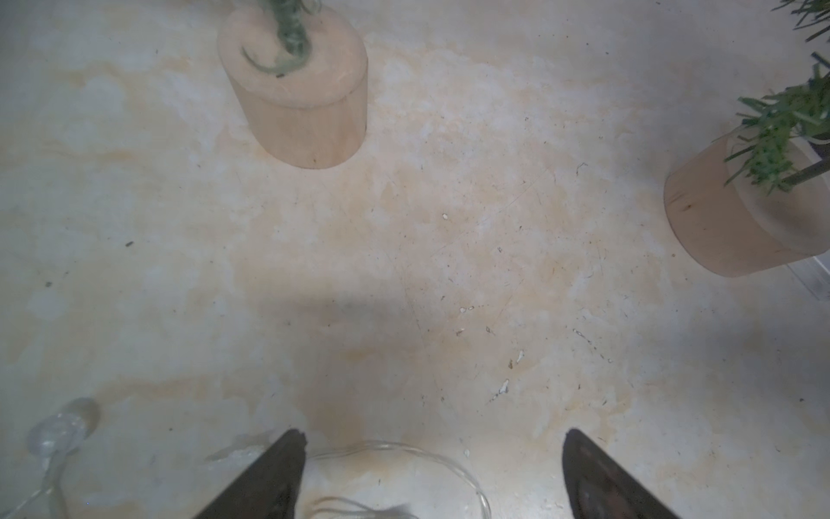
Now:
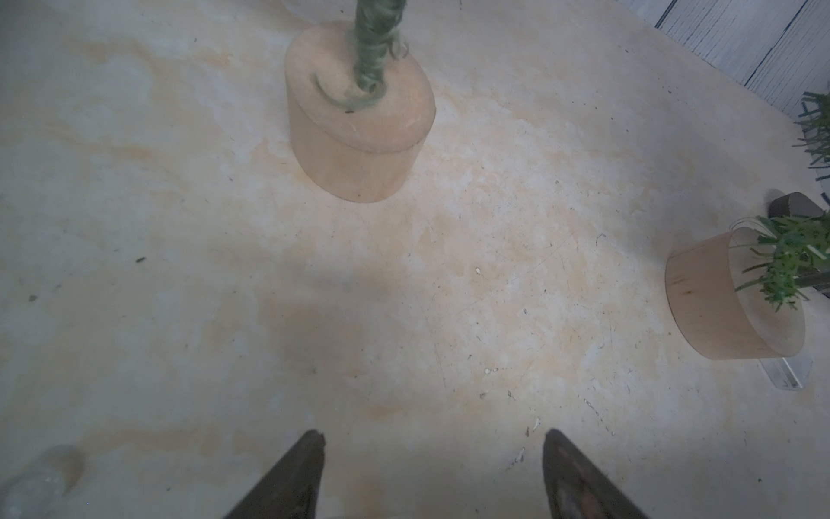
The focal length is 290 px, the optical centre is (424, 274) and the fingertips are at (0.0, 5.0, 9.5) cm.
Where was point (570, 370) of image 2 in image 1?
[555, 301]
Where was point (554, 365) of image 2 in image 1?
[536, 298]
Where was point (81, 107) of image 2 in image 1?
[69, 126]
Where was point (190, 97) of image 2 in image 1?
[157, 101]
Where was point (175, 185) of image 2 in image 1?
[152, 178]
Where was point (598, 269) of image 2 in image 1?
[581, 199]
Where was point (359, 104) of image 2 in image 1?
[287, 66]
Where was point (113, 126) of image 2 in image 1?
[96, 137]
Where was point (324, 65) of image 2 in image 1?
[254, 39]
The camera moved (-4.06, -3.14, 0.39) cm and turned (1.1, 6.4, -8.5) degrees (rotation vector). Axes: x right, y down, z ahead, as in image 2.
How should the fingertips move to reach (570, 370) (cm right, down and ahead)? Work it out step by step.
Match in image 1: (555, 301)
Lens distortion: small
Corrected for the turn = (555, 301) rotated by (-1.1, -6.4, 8.5) degrees = (513, 321)
Disparity in x = 513 - 570 = -57 px
Pixels from centre = 513 - 424 = 89 px
Depth = (focal length * move right - pixels from centre * move ahead) / disparity = (290 * (-4.06) - 89 * 0.39) / (-57) = (-1177.4 - 34.71) / (-57) = -1212.11 / (-57) = 21.3 cm
Right of the camera: about 10.7 cm
Down from the camera: about 6.5 cm
From the fingertips = (right, down, depth) - fingertips = (10.7, 6.5, 21.3) - (0.0, 5.0, 9.5) = (10.7, 1.5, 11.8) cm
Would closing now pinch that exact spot? no
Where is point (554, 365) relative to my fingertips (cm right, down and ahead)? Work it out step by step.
Match in image 1: (536, 298)
Lens distortion: small
Corrected for the turn = (536, 298) rotated by (-1.1, -6.4, 8.5) degrees = (496, 316)
Disparity in x = 496 - 554 = -58 px
Pixels from centre = 496 - 424 = 72 px
Depth = (focal length * move right - pixels from centre * move ahead) / disparity = (290 * (-4.06) - 72 * 0.39) / (-58) = (-1177.4 - 28.08) / (-58) = -1205.48 / (-58) = 20.8 cm
Right of the camera: about 9.3 cm
Down from the camera: about 6.1 cm
From the fingertips = (right, down, depth) - fingertips = (9.3, 6.1, 20.8) - (0.0, 5.0, 9.5) = (9.3, 1.1, 11.3) cm
Would closing now pinch that exact spot? no
